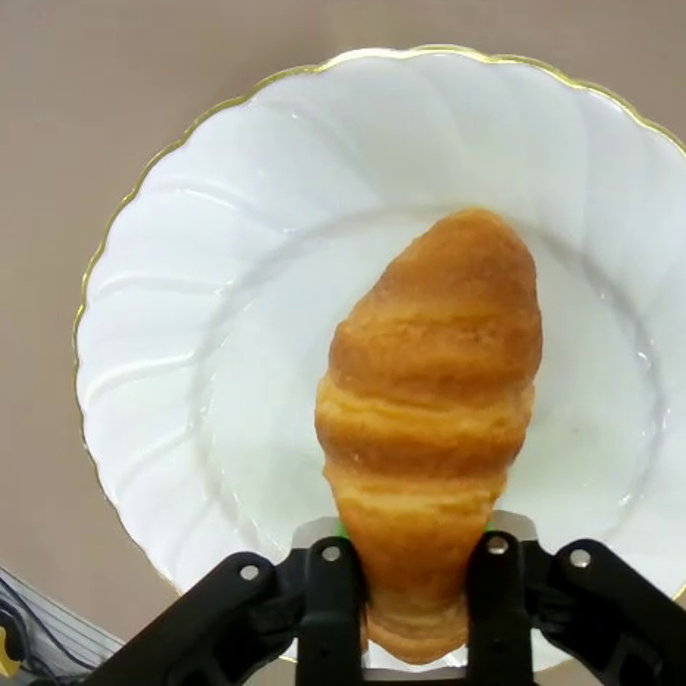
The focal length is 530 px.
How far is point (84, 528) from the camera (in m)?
0.20
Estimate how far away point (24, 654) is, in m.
0.48
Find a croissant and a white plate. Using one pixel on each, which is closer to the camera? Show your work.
Croissant: at (431, 392), depth ≈ 10.5 cm
White plate: at (181, 319), depth ≈ 14.1 cm
Depths: 10.5 < 14.1
Closer to the camera: croissant
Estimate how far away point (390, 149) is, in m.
0.12
